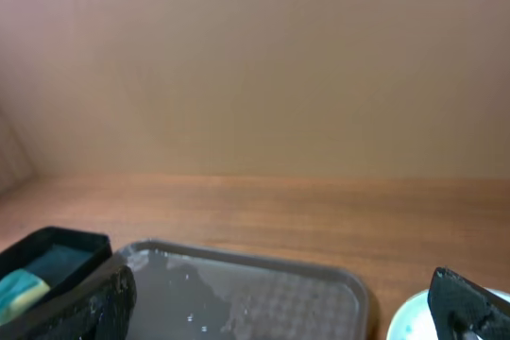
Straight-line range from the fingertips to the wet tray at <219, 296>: 35.0 centimeters.
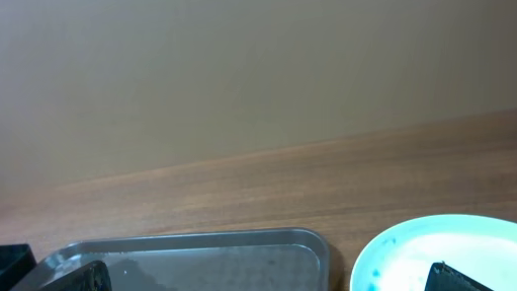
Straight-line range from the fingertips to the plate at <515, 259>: 29.0 centimeters.
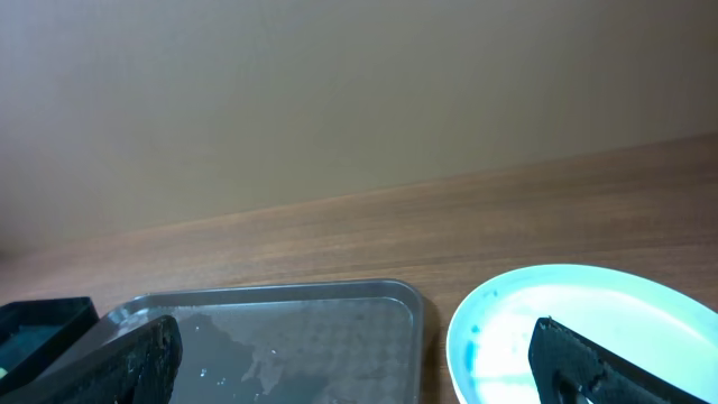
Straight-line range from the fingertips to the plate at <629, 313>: 29.0 centimeters.
